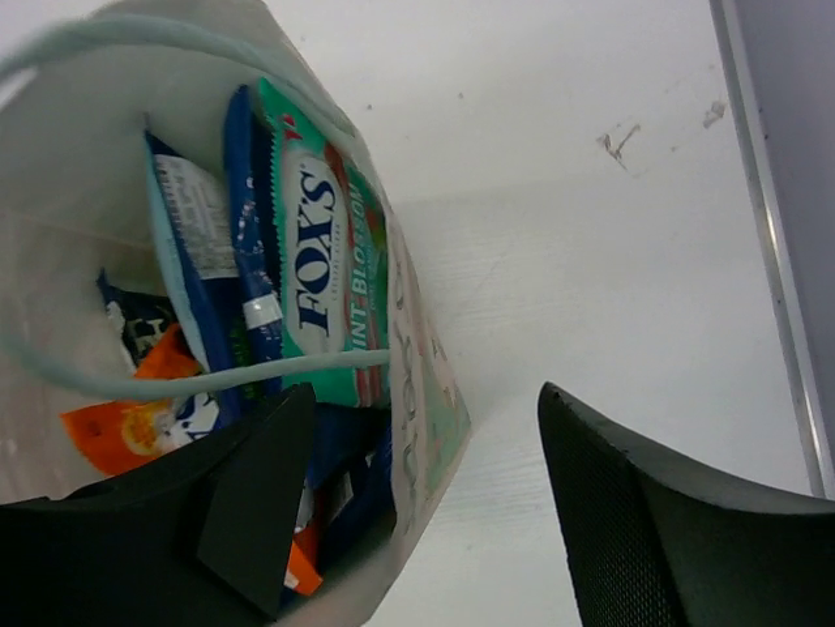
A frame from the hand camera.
The teal-white packet at (320, 247) is located 4 in from the end effector's fingertips.
